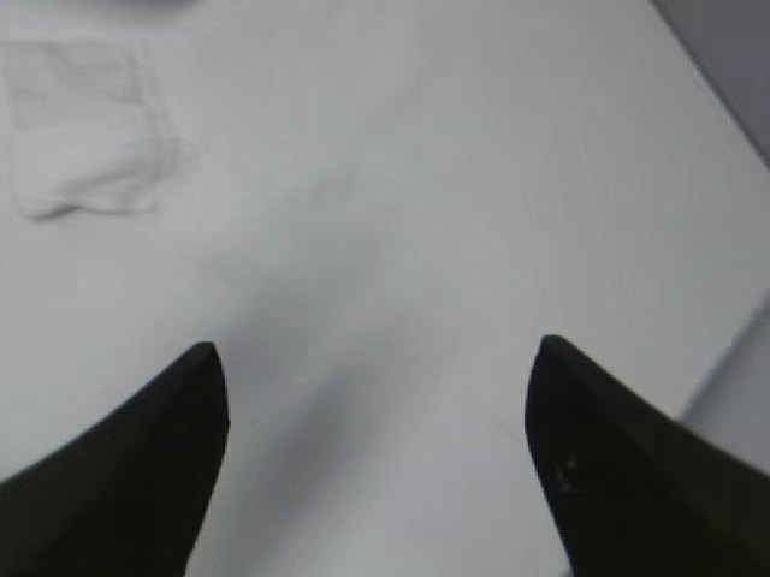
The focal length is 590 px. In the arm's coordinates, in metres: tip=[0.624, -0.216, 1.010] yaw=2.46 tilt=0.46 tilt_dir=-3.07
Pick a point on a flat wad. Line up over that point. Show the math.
Flat wad: at (84, 126)
Going straight down, the gripper lands at: (236, 268)
Offset right in the picture ~ -0.070 m
Offset up in the picture ~ 0.072 m
Picture right, in the arm's axes = (cos(yaw), sin(yaw)) = (cos(2.46), sin(2.46)) = (-0.777, 0.630)
Picture up, in the arm's axes = (-sin(yaw), cos(yaw)) = (-0.630, -0.777)
Move = offset right * picture right + offset up * picture up = -0.070 * (-0.777, 0.630) + 0.072 * (-0.630, -0.777) = (0.009, -0.100) m
Target = tip + move = (0.624, -0.216) + (0.009, -0.100) = (0.633, -0.316) m
Distance to move = sqrt(0.009**2 + (-0.100)**2) = 0.100 m
Lined up before moving (within 0.02 m)? 0.100 >= 0.02, so no
